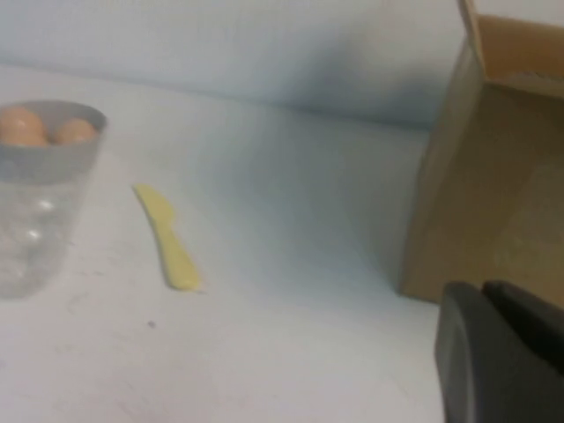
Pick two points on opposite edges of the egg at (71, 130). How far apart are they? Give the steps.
Real size ~ 3.8 cm
Opposite edges: (54, 134), (92, 127)
Size in pixels = sqrt((92 - 54)**2 + (134 - 127)**2) = 39 px
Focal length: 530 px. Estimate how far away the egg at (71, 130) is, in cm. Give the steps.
Distance from the camera = focal length * real size / size in pixels = 530 * 3.8 / 39 = 51.6 cm
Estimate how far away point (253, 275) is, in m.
0.429
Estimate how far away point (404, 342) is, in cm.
37.9
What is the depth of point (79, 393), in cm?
31.5
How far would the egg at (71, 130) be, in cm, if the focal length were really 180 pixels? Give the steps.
Distance from the camera = focal length * real size / size in pixels = 180 * 3.8 / 39 = 17.5 cm
